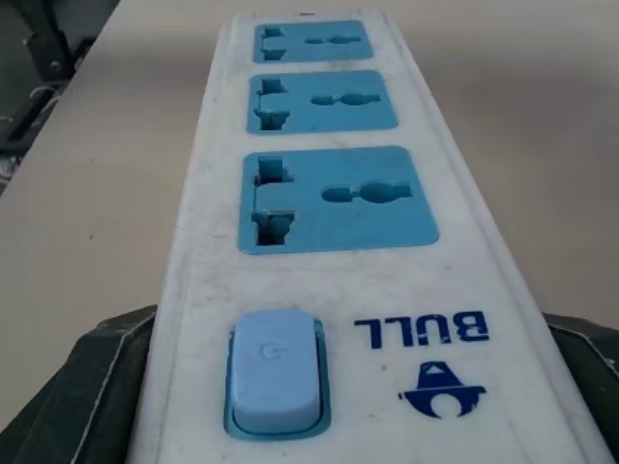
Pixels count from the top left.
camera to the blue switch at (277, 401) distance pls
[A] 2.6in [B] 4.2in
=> [A] 2.6in
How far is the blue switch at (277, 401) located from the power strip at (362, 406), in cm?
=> 1.0cm
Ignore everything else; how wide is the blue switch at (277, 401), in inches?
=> 0.5in
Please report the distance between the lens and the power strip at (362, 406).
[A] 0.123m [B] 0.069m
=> [B] 0.069m
